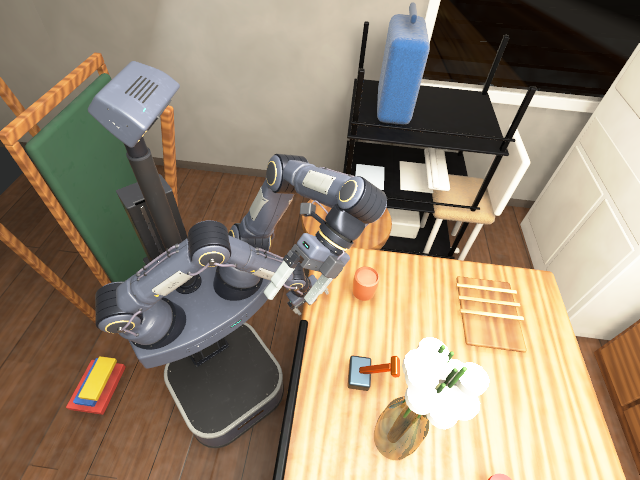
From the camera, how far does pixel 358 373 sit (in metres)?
1.142

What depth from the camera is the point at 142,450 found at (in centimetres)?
179.6

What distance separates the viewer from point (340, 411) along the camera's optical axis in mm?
1107

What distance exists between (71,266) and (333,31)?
221.7cm

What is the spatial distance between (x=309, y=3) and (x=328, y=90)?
0.519 m

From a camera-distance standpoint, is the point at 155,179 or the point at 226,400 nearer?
the point at 155,179

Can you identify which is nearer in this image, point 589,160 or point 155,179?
point 155,179

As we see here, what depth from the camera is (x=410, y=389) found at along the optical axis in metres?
0.681

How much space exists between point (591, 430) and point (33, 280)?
291.3cm

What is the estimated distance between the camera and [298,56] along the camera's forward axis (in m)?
2.354

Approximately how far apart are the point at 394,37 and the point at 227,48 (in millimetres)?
1185

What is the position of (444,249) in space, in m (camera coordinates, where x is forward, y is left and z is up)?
(2.585, -0.853, -0.065)

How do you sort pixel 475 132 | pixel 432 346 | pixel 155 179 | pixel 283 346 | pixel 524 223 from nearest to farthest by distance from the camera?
pixel 432 346, pixel 155 179, pixel 475 132, pixel 283 346, pixel 524 223

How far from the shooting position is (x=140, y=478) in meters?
1.722

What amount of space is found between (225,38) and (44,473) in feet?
8.126

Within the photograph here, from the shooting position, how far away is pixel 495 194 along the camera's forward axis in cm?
215.4

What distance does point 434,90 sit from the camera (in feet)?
7.309

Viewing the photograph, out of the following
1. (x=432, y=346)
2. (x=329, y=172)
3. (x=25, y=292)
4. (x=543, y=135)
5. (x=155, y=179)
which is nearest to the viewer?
(x=432, y=346)

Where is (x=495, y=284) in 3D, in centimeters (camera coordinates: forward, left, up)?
(141.4, -65.8, -16.7)

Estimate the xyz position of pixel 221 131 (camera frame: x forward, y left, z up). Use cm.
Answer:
(284.1, 74.2, 81.7)

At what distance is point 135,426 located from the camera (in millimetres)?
1862

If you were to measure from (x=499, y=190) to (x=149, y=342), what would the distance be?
189.7 centimetres

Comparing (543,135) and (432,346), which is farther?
(543,135)
